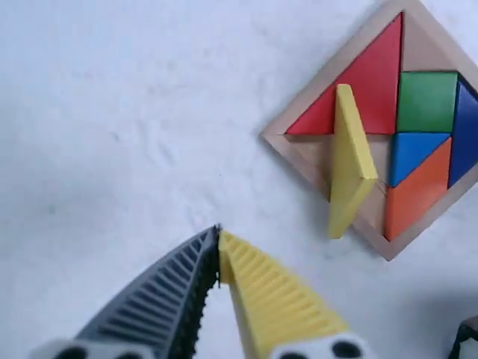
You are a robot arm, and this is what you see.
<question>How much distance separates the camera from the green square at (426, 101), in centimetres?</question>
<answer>Approx. 20.3 centimetres</answer>
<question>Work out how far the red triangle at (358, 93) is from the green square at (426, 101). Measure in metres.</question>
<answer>Approx. 0.040 metres</answer>
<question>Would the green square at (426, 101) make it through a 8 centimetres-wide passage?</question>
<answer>Yes</answer>
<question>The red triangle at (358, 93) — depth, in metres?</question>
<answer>Approx. 0.205 metres</answer>
